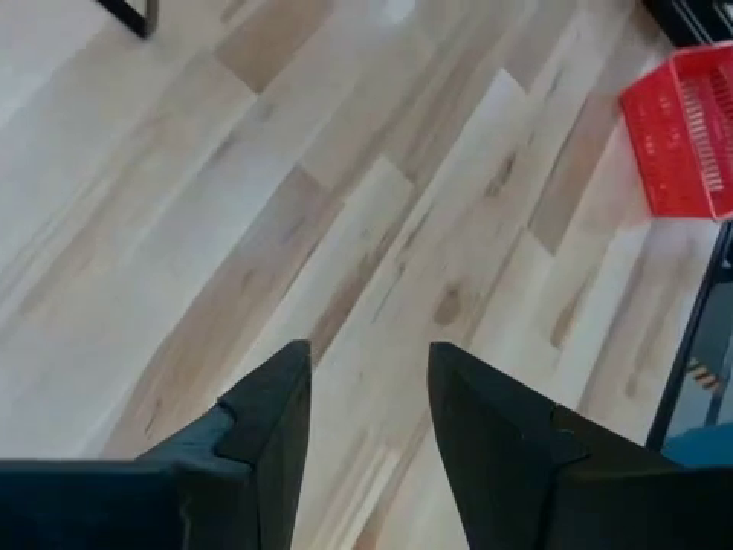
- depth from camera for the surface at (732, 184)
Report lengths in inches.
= 20.5
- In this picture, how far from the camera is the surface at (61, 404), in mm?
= 249
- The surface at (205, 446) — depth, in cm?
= 6.0
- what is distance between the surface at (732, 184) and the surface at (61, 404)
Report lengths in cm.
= 61.6
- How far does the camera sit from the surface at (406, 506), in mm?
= 345
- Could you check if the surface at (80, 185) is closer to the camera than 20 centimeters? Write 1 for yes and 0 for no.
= 0
